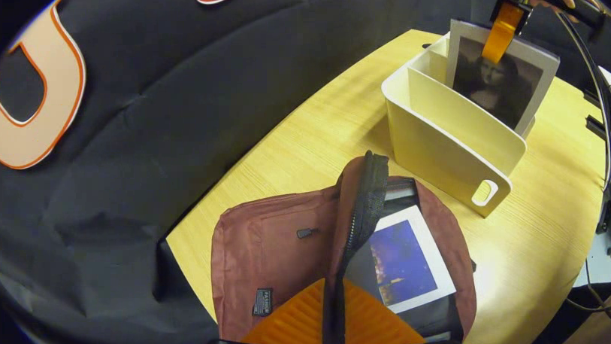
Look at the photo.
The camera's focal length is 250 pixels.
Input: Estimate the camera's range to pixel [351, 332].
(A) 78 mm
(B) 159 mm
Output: (A)
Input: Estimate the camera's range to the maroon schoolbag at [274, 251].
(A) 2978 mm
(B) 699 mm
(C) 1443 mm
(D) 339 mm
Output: (D)
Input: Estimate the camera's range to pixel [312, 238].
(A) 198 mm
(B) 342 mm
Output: (B)
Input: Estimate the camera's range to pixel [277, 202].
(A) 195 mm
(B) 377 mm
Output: (B)
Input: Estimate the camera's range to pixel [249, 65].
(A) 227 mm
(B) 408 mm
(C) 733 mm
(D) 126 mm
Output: (B)
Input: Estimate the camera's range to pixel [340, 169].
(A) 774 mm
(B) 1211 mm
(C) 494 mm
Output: (C)
